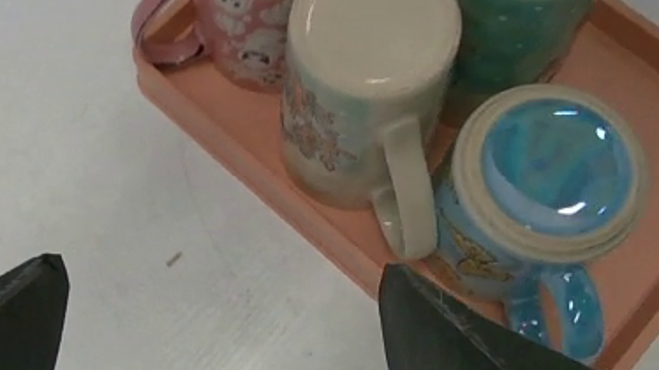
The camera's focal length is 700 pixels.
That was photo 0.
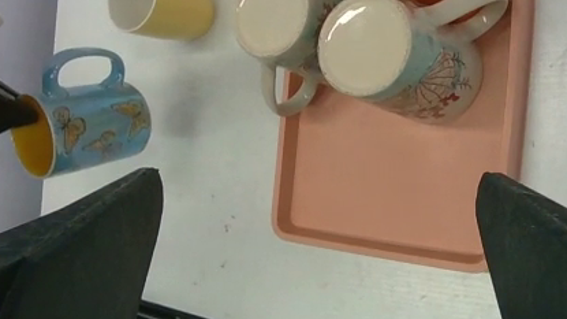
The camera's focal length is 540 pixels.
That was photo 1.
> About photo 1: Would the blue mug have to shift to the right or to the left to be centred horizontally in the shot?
Right.
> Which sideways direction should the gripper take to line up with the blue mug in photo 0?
Right.
